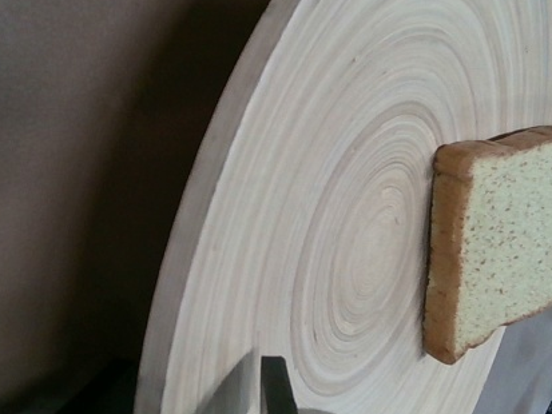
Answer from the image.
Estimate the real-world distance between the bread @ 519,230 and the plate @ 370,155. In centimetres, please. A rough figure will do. 13cm
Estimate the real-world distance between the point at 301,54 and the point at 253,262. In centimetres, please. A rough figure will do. 6cm
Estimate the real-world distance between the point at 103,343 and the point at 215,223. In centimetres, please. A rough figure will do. 6cm
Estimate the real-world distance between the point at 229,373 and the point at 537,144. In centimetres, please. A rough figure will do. 21cm
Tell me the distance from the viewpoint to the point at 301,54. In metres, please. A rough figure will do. 0.12m
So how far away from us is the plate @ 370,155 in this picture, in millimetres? 203mm
